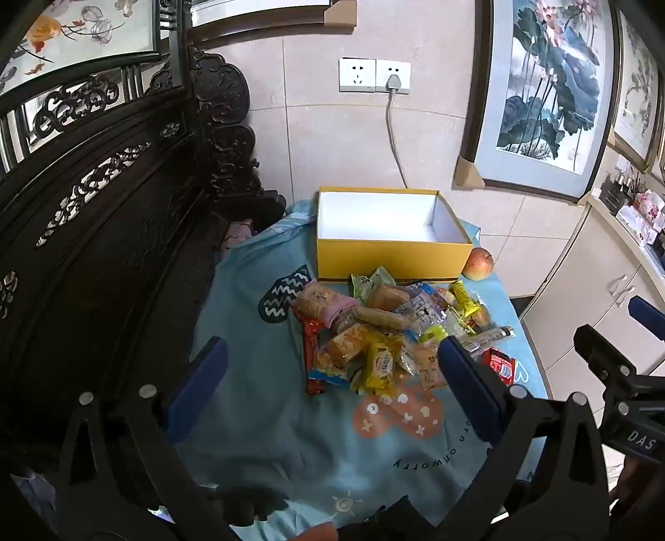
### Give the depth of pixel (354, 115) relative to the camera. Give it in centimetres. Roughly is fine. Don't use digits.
fifty-five centimetres

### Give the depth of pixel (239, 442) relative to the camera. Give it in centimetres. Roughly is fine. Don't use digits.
thirty centimetres

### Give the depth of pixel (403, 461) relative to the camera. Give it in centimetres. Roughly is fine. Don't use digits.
twenty-eight centimetres

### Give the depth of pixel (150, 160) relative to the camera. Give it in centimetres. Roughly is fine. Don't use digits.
thirty-three centimetres

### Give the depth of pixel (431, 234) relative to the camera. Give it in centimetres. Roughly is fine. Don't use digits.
sixty-seven centimetres

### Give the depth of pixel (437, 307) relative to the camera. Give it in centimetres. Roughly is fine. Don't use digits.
forty-three centimetres

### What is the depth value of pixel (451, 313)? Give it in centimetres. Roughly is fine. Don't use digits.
forty-five centimetres

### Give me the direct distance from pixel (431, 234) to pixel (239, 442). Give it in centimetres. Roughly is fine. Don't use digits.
sixty-six centimetres

